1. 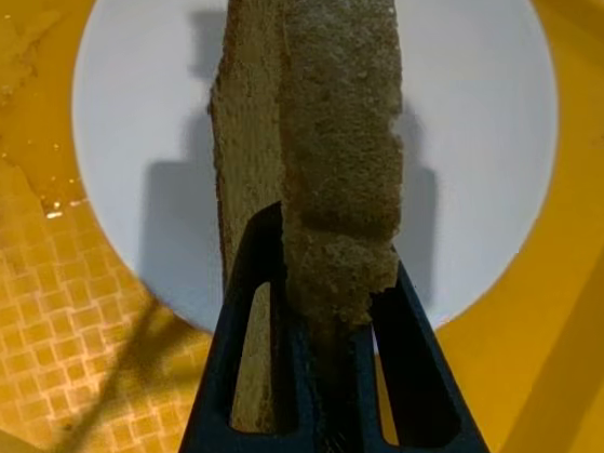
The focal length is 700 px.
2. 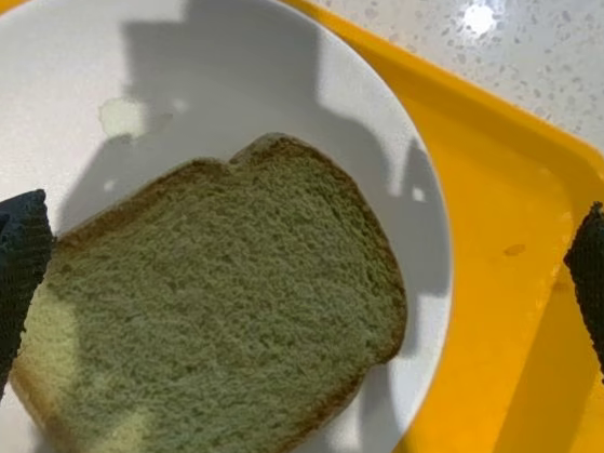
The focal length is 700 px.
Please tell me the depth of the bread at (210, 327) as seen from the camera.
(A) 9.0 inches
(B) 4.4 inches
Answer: A
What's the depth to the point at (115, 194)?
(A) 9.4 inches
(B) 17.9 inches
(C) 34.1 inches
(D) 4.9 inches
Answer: A
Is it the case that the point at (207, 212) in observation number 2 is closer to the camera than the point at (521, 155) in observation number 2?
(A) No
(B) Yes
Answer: B
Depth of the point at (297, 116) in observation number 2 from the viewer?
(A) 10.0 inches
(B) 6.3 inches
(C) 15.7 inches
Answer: A
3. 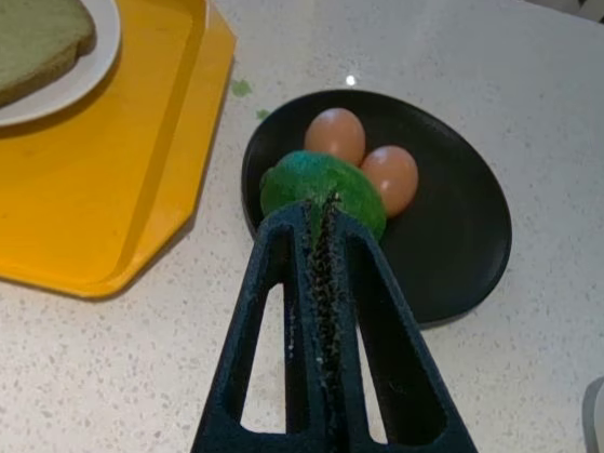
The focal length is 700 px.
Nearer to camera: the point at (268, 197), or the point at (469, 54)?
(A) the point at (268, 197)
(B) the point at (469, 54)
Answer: A
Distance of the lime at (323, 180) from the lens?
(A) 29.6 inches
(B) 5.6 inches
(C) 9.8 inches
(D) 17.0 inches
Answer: D
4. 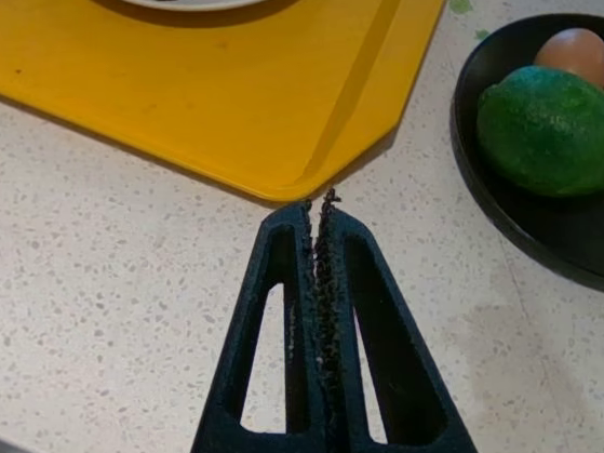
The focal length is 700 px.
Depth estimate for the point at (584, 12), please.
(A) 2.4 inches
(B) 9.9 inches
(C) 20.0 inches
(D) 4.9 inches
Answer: C
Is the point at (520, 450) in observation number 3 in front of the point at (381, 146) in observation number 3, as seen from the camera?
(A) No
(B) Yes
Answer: B
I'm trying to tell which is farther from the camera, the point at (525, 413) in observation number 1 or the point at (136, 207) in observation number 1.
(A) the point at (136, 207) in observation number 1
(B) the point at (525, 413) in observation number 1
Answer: B
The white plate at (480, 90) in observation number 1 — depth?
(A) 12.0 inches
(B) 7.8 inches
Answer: A
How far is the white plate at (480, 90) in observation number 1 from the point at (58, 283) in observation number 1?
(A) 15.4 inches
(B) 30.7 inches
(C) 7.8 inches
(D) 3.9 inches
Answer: C
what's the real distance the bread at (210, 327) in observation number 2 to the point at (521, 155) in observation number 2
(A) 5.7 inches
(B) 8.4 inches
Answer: A
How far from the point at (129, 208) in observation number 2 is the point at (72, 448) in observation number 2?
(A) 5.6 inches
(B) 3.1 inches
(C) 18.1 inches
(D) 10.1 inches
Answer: B
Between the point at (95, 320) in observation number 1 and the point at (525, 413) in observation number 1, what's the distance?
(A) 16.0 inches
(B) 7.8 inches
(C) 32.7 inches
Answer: B
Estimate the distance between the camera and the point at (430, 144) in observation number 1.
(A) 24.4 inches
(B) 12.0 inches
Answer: B
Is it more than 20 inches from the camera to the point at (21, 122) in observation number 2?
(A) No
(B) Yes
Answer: A
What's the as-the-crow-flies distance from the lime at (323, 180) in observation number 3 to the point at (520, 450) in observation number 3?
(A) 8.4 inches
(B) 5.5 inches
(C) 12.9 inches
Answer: A
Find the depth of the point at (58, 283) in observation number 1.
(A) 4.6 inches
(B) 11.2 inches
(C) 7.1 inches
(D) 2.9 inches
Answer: B
